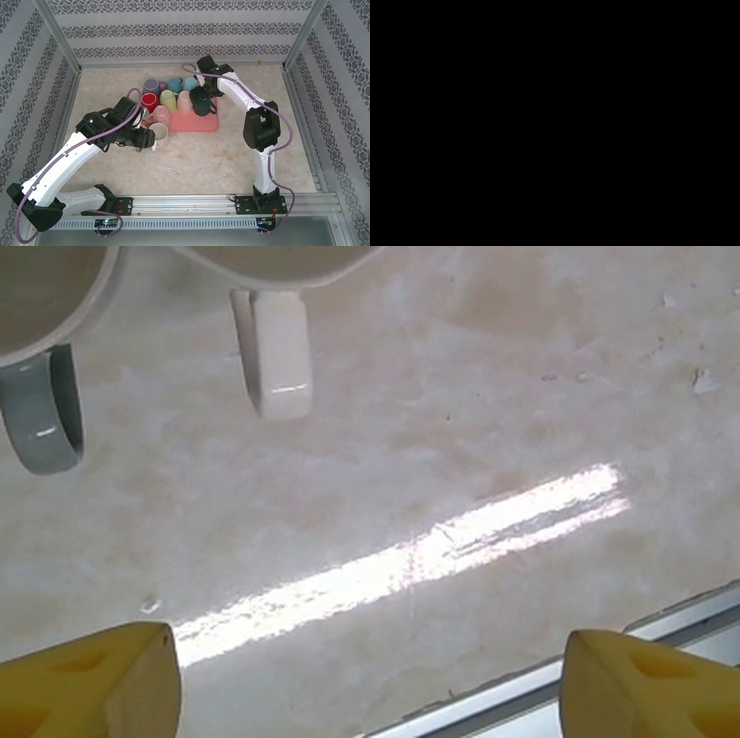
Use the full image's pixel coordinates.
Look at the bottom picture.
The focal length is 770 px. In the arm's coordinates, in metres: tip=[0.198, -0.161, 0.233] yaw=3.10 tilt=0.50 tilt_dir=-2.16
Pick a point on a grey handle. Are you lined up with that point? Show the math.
Grey handle: pixel (39, 418)
Where the gripper would land: (220, 450)
Offset right in the image ≈ -0.057 m
Offset up in the image ≈ 0.021 m
Image right, in the arm's axes = (cos(yaw), sin(yaw)) = (cos(3.10), sin(3.10)) = (-0.999, 0.042)
Image up, in the arm's axes = (-sin(yaw), cos(yaw)) = (-0.042, -0.999)
Move = offset right × image right + offset up × image up = -0.057 × (-0.999, 0.042) + 0.021 × (-0.042, -0.999) = (0.056, -0.023) m
New position = tip + move = (0.198, -0.161) + (0.056, -0.023) = (0.254, -0.184) m
Distance to move = √(0.056² + (-0.023)²) = 0.061 m
Lined up (within 0.02 m)? 0.061 ≥ 0.02, so no
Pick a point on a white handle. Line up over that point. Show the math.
White handle: pixel (282, 357)
Where the gripper would land: (220, 450)
Offset right in the image ≈ 0.008 m
Offset up in the image ≈ 0.037 m
Image right, in the arm's axes = (cos(yaw), sin(yaw)) = (cos(3.10), sin(3.10)) = (-0.999, 0.042)
Image up, in the arm's axes = (-sin(yaw), cos(yaw)) = (-0.042, -0.999)
Move = offset right × image right + offset up × image up = 0.008 × (-0.999, 0.042) + 0.037 × (-0.042, -0.999) = (-0.010, -0.037) m
New position = tip + move = (0.198, -0.161) + (-0.010, -0.037) = (0.188, -0.198) m
Distance to move = √((-0.010)² + (-0.037)²) = 0.038 m
Lined up already (within 0.02 m)? 0.038 ≥ 0.02, so no
